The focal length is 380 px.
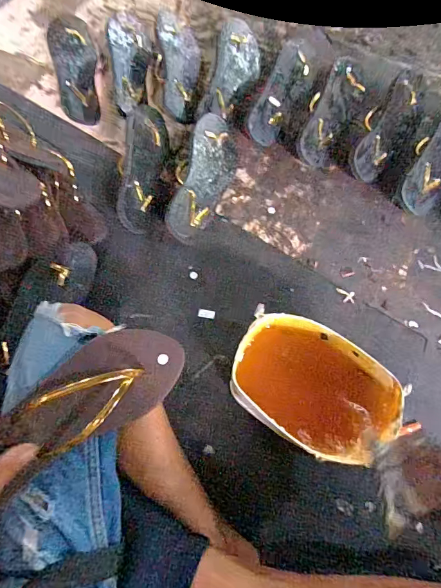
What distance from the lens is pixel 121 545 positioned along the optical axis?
1.264ft

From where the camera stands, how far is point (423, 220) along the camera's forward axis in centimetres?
63.0

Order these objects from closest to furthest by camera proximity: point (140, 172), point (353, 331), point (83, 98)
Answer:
point (353, 331) < point (140, 172) < point (83, 98)

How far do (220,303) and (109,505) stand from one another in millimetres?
308

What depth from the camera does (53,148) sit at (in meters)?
0.65

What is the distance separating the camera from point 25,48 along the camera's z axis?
809 millimetres

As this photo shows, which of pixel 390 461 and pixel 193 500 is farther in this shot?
pixel 193 500

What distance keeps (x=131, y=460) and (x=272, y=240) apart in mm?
397

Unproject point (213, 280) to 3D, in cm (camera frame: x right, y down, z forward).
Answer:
(-1.1, -2.2, 60.7)

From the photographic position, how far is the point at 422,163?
62.0cm

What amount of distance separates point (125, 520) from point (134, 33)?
84.1 centimetres

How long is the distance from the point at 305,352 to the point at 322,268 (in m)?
0.20

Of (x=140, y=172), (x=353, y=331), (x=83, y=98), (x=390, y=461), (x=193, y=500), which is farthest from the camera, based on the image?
(x=83, y=98)

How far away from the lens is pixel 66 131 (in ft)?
2.38

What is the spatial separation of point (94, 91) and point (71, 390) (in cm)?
60.9

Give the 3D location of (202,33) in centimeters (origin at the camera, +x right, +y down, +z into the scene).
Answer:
(-3.9, -56.1, 81.5)

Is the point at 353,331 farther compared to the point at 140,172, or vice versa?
the point at 140,172

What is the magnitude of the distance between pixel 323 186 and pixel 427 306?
0.869 feet

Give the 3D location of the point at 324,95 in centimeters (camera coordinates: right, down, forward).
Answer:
(18.5, -35.2, 67.2)

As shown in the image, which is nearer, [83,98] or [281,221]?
[281,221]

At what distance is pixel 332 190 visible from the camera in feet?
2.18

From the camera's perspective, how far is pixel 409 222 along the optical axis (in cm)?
63.3

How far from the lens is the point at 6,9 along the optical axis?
856 millimetres
